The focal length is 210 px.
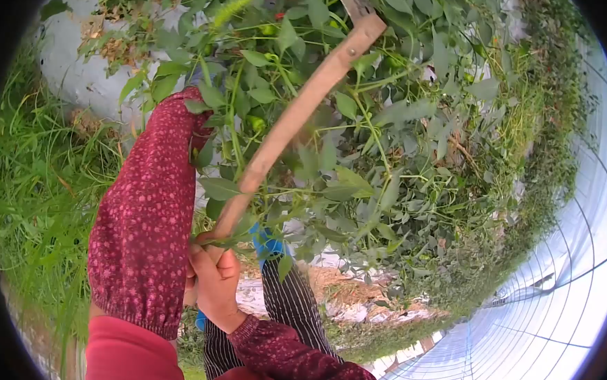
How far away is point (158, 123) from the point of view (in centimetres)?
18.6

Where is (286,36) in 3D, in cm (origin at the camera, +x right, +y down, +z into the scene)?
(-1.8, -15.4, 17.3)

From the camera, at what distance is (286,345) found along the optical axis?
0.241 m

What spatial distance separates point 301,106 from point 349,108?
0.051 m

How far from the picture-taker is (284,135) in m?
0.211

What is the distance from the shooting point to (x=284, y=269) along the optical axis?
0.349 metres

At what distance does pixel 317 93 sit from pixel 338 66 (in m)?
0.039

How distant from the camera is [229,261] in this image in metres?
0.239

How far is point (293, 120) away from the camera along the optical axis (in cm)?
20.7

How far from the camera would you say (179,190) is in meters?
0.185

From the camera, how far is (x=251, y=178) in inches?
8.41

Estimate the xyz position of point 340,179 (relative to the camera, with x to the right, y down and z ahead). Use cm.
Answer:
(4.7, -1.3, 26.9)

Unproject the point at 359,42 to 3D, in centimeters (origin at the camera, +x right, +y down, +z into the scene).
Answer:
(5.8, -15.7, 18.1)

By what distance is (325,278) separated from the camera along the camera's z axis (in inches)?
42.80
